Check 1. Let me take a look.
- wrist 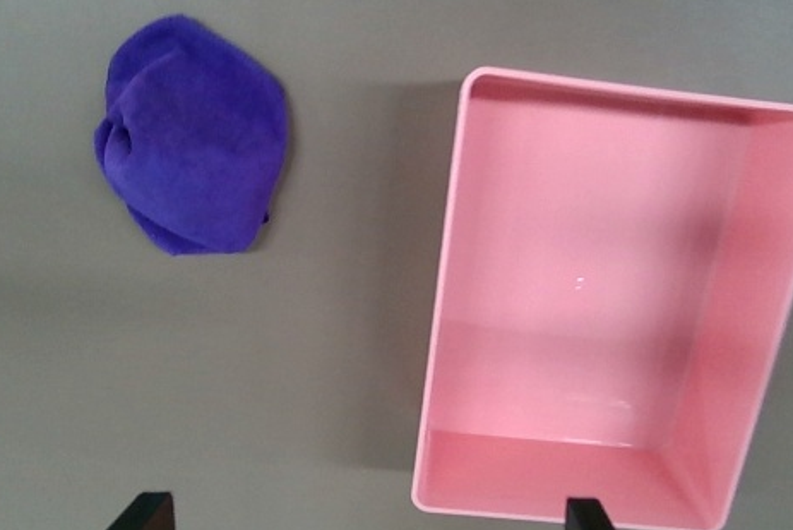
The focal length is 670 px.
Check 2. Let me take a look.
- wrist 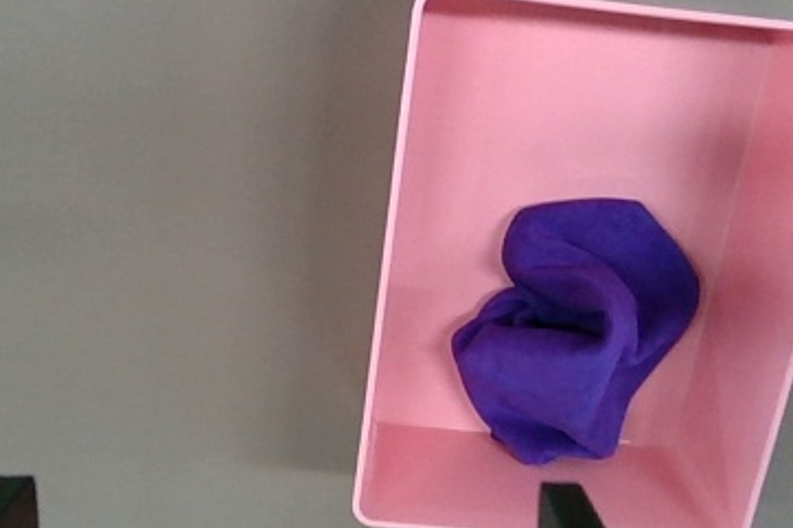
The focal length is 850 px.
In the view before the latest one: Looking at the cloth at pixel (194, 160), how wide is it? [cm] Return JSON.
{"value_cm": 13.0}
